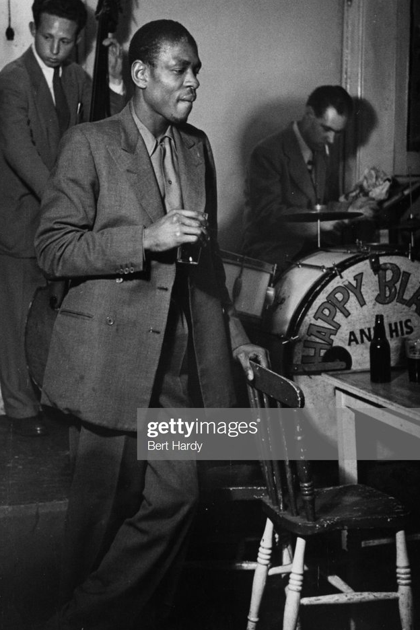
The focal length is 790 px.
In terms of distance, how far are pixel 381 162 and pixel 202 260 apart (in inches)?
93.8

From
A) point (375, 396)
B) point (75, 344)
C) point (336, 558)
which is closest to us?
point (75, 344)

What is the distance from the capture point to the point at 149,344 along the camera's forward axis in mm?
2243

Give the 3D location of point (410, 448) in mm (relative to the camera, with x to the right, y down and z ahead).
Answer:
(887, 590, 3542)

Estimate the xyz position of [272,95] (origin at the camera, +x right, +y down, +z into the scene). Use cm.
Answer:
(33, -115, 413)

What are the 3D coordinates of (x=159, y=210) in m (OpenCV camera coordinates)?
(-0.15, -0.30, 2.29)

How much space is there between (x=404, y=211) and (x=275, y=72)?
1018 mm

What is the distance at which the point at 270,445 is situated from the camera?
238 centimetres

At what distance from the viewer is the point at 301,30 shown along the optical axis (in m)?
4.03

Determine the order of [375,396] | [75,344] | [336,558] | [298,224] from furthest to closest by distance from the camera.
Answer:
1. [298,224]
2. [336,558]
3. [375,396]
4. [75,344]

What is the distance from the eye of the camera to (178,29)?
7.36ft

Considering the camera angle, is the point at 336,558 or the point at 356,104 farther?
the point at 356,104

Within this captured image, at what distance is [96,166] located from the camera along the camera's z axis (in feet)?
7.35

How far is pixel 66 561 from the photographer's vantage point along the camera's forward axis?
238cm

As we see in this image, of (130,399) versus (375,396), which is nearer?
(130,399)

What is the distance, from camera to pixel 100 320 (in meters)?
2.24

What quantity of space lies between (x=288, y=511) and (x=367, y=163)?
103 inches

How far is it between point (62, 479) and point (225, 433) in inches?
29.2

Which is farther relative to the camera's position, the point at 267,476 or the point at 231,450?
the point at 231,450

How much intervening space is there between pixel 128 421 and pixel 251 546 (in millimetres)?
1317

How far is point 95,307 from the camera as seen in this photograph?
88.2 inches

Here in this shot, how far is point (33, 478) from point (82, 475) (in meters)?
0.85

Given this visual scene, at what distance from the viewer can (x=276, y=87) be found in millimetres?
4108
